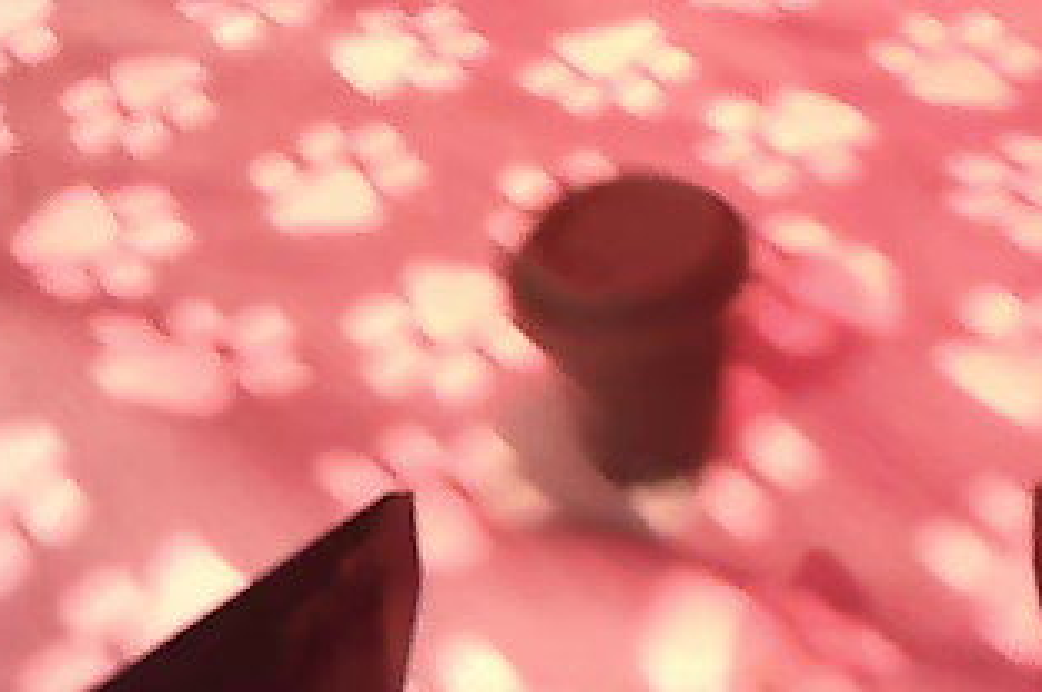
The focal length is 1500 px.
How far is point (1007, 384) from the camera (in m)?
0.238
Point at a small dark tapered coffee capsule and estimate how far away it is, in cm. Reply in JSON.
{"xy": [630, 271], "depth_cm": 20.0}
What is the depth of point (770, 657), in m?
0.197
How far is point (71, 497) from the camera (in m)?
0.232
